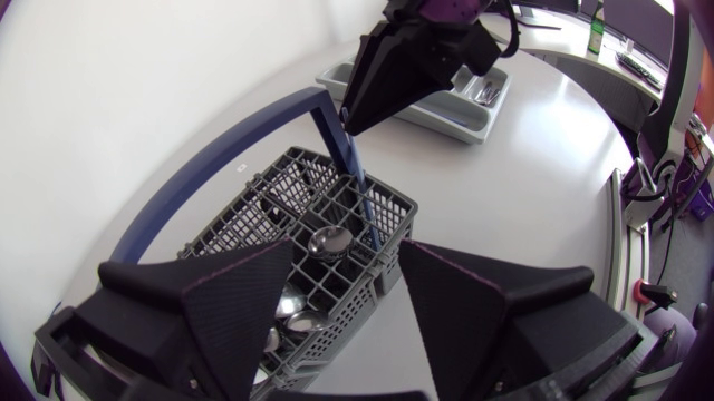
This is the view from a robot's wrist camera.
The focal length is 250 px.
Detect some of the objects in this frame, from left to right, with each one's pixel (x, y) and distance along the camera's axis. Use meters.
1. metal spoon: [272, 342]; 0.130 m
2. metal spoon: [291, 301]; 0.142 m
3. metal spoon: [307, 320]; 0.127 m
4. metal spoon: [329, 244]; 0.166 m
5. gray cutlery tray: [455, 113]; 0.425 m

